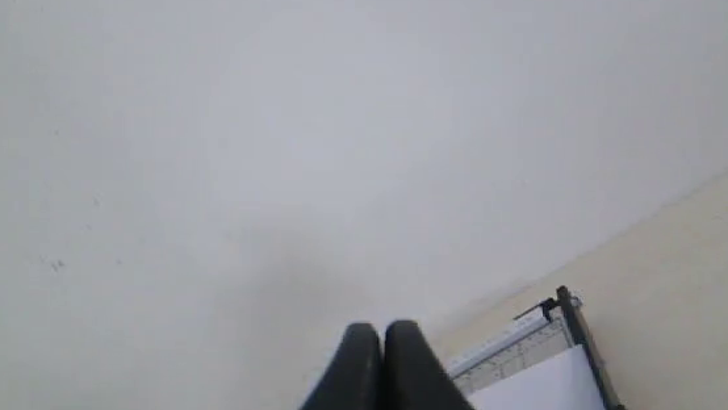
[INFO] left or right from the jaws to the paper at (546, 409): right
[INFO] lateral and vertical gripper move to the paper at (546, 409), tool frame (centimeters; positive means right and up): 11.5, -22.3
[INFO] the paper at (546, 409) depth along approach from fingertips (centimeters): 26.6
